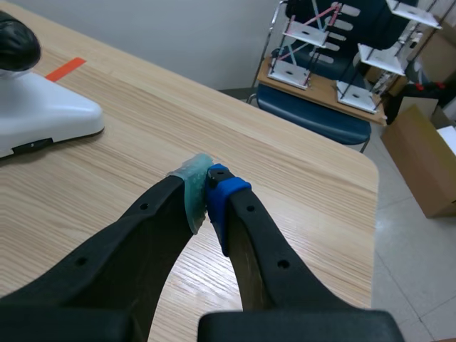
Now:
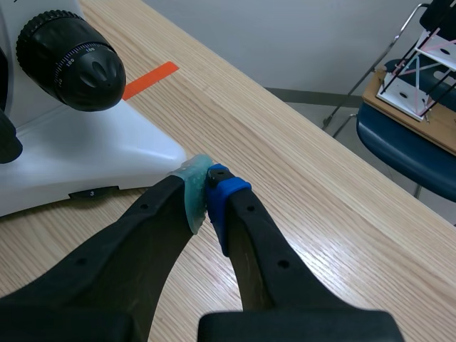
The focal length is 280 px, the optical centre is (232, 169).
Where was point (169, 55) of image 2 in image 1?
[75, 53]
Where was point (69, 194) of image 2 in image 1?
[12, 149]
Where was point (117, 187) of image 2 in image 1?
[50, 139]
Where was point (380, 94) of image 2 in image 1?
[270, 74]
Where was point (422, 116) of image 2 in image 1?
[305, 85]
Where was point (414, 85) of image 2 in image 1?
[292, 63]
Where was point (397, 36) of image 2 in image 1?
[271, 28]
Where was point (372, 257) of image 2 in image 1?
[254, 157]
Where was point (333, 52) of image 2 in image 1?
[229, 51]
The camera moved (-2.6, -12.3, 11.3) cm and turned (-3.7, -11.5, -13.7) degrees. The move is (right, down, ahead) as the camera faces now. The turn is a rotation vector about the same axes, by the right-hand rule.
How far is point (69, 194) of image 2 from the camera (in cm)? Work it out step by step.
Same point in image 1: (12, 149)
Lens distortion: too large to triangulate
Estimated depth: about 25.4 cm
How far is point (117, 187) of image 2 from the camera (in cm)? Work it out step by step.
Same point in image 1: (50, 139)
Lens distortion: small
With the camera's turn undone = (50, 139) rotated by (3.7, 11.5, 13.7) degrees = (132, 92)
Disparity in y = 92 - 187 = -95 px
Pixels from centre = 92 - 169 = -77 px
Depth = (focal length * move down - pixels from centre * move ahead) / disparity = (280 * (-12.3) - (-77) * 11.3) / (-95) = (-3444 - (-870.1)) / (-95) = -2573.9 / (-95) = 27.1 cm
